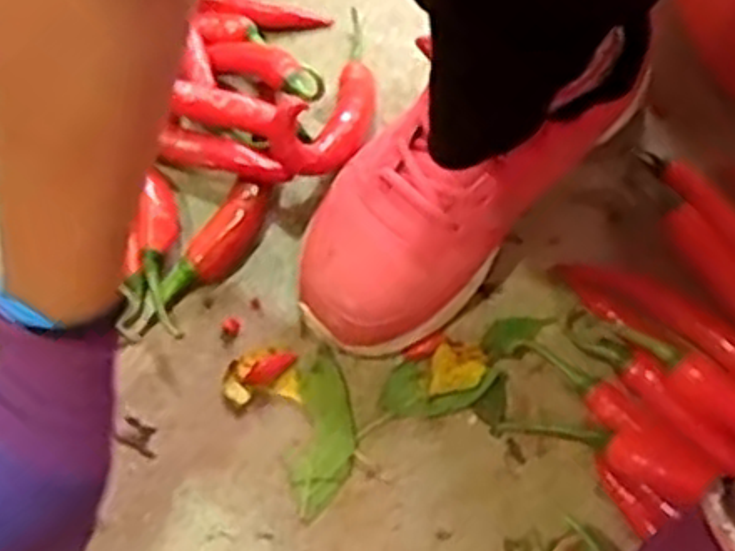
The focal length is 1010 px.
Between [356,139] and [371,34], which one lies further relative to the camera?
[371,34]

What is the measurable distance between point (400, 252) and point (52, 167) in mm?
189

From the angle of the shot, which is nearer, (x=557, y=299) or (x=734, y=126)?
(x=557, y=299)

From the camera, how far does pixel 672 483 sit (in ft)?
1.49

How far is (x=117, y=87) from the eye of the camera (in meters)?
0.33

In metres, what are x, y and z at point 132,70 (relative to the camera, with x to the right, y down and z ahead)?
(-0.078, -0.068, 0.333)

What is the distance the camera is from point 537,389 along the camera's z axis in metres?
0.51

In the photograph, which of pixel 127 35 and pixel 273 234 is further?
pixel 273 234

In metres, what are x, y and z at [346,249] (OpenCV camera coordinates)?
(-0.010, -0.013, 0.489)

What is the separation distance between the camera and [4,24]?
30.9 centimetres

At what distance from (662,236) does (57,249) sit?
317 millimetres

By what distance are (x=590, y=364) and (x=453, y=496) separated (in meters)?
0.10

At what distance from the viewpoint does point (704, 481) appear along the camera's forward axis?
451 millimetres

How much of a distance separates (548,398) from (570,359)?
0.02 m

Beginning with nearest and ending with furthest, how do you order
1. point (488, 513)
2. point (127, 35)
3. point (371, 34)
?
point (127, 35) → point (488, 513) → point (371, 34)

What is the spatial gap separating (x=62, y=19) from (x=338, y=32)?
1.013ft

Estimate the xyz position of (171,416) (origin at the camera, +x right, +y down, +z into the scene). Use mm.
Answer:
(-94, 67, 494)

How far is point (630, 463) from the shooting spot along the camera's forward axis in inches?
18.20

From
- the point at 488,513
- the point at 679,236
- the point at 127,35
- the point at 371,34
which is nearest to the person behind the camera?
the point at 127,35

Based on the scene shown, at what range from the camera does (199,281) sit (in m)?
0.52

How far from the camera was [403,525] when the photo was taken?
47.4 cm

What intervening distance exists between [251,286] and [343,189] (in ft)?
0.23

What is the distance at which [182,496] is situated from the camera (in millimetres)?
479
